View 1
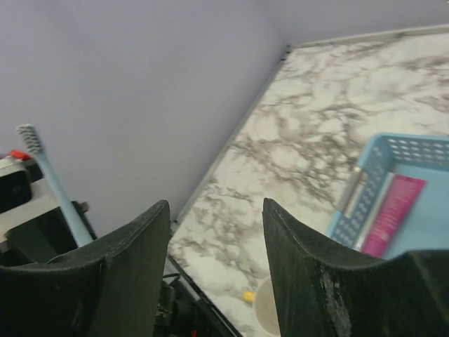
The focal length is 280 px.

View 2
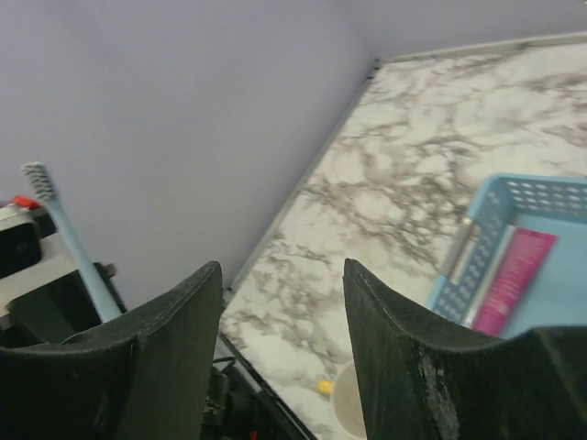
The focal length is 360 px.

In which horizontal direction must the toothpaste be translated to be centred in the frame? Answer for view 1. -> Left
